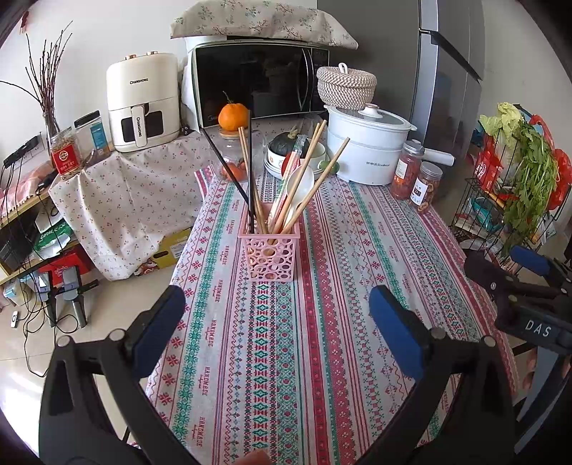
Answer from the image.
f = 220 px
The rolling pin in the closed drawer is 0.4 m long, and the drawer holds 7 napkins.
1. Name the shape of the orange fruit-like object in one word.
Round
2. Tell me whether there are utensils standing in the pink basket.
Yes, several long utensils are standing in it.
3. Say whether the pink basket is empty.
No, it isn't empty.
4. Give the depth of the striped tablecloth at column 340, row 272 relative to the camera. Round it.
Looks like 34 cm.
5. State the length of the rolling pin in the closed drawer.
0.4 m
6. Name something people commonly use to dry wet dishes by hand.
A dish towel
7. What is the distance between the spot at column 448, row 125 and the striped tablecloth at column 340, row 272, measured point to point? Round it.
Roughly 82 cm in a straight line.
